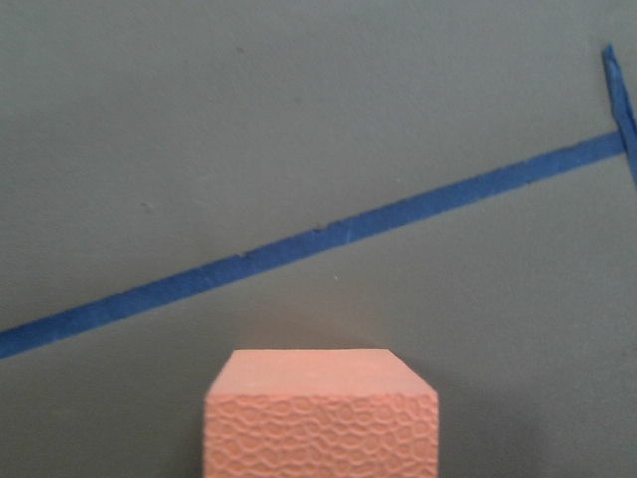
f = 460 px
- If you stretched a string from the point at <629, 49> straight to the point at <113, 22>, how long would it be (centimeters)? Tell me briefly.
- The estimated distance from the point at <113, 22> to the point at <629, 49> is 21.1 centimeters.
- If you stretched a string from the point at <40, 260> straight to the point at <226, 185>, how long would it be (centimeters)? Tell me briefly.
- The estimated distance from the point at <226, 185> to the point at <40, 260> is 7.5 centimeters.
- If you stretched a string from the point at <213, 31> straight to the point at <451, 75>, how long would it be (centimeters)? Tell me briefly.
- The estimated distance from the point at <451, 75> to the point at <213, 31> is 9.6 centimeters.
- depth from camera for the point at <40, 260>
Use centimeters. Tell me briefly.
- Relative to the camera, the point at <40, 260> sits at a depth of 17.5 centimeters.
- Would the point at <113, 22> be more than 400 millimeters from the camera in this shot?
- Nope
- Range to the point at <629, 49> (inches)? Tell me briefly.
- From the viewpoint of this photo, the point at <629, 49> is 7.6 inches away.
